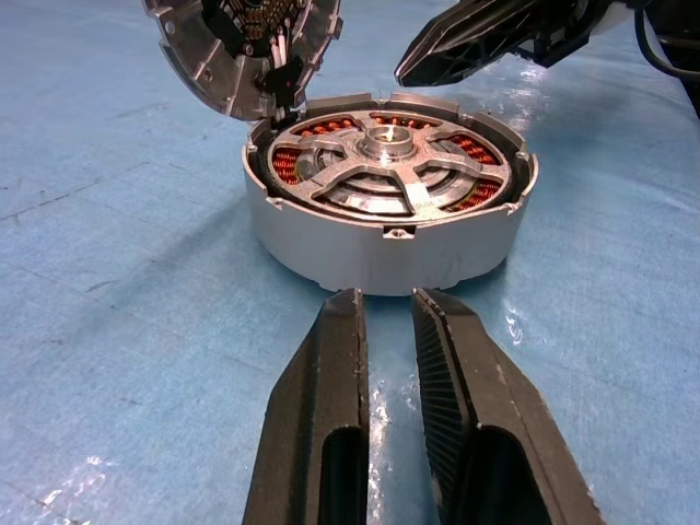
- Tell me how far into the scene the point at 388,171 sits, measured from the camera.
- ~13.8 centimetres
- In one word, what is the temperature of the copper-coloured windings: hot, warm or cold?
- Unknown
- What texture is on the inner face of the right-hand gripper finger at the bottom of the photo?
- Ridged, with parallel grooves
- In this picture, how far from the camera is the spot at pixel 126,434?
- ~9.7 centimetres
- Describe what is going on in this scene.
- A round, silver motor-like device sits open on a blue work surface, showing a spoked metal frame and copper-coloured windings inside. A dark gripper points toward it from the bottom of the view, and another dark robotic tool reaches in from the upper right. A metal piece with wiring and electronics is tilted up at the upper left.
